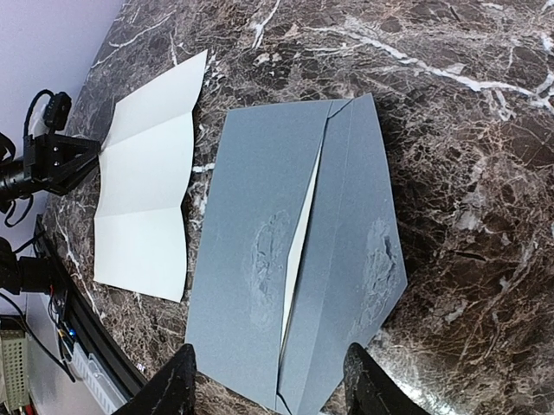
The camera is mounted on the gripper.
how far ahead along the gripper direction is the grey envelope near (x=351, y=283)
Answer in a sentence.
Along where the gripper points, the separation between its tips and the grey envelope is 5.8 cm.
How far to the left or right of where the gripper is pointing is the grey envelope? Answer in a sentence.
The lateral shift required before the jaws line up with the grey envelope is 4.3 cm right.
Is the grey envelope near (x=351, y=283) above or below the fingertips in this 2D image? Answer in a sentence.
The grey envelope near (x=351, y=283) appears above the fingertips in the 2D image.
